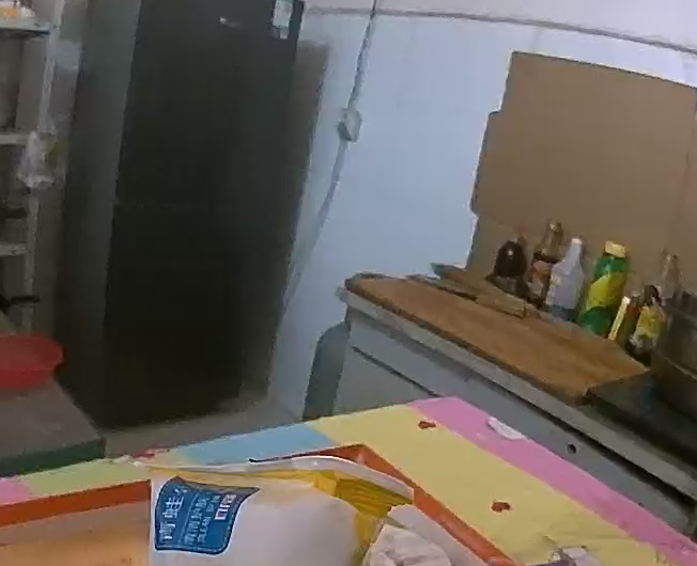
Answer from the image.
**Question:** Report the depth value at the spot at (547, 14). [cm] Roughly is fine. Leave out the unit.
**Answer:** 165

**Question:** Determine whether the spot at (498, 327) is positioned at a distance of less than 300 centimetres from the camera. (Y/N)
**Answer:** Y

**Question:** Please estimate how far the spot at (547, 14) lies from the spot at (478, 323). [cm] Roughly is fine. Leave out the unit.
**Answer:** 94

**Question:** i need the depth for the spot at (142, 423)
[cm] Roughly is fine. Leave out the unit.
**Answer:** 212

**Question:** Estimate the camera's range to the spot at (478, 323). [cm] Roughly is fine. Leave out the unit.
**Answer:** 131

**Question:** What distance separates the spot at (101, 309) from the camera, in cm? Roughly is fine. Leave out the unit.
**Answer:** 193

